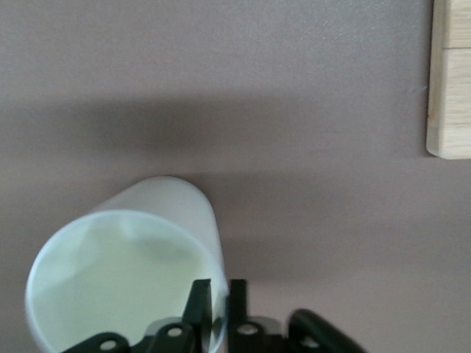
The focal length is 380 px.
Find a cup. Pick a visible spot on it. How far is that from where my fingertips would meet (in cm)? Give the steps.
Where the fingertips would meet: pixel (216, 300), depth ≈ 16.4 cm
Cup: pixel (117, 272), depth ≈ 19.6 cm
Ahead = object depth - fingertip depth = 19.6 - 16.4 = 3.2 cm
Right of the fingertips ≈ -5.4 cm
Down from the fingertips ≈ -0.2 cm
Total distance = √(ahead² + right² + down²) = √(3.2² + (-5.4)² + (-0.2)²) = 6.3 cm
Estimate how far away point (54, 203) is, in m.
0.214
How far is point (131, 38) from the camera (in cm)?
19.2
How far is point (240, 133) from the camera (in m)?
0.203
